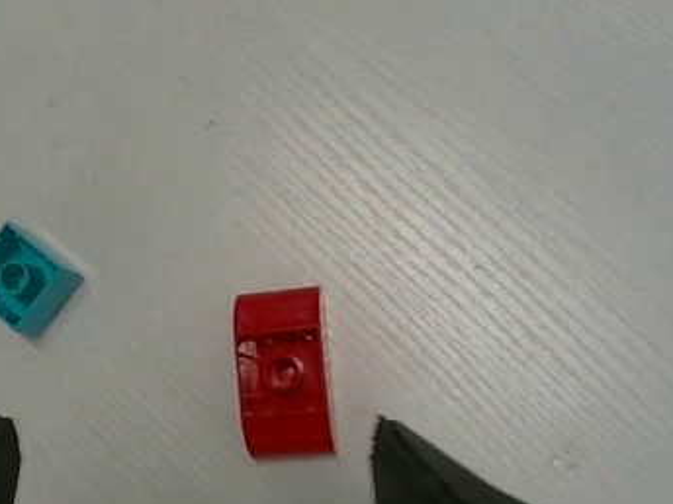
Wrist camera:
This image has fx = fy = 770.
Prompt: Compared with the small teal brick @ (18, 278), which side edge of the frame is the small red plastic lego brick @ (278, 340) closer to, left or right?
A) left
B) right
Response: B

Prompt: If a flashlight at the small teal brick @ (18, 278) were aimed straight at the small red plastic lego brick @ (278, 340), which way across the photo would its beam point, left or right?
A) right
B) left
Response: A

